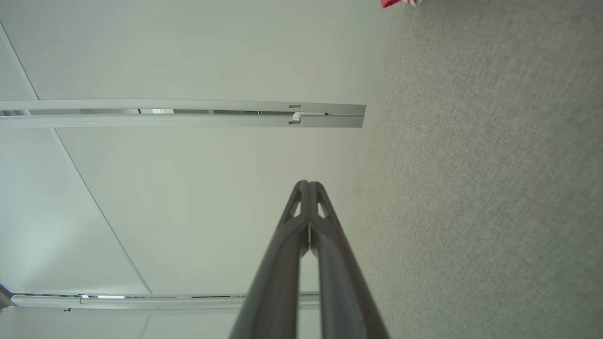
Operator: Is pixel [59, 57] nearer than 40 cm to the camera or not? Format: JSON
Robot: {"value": false}
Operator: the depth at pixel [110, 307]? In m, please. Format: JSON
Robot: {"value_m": 1.090}
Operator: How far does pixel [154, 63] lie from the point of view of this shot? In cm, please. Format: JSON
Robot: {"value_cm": 60.9}
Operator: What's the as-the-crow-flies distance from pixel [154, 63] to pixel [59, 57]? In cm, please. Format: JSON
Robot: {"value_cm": 24.5}
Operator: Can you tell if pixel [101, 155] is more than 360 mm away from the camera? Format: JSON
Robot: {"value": true}
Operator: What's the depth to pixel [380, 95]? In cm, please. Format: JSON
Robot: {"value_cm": 31.6}
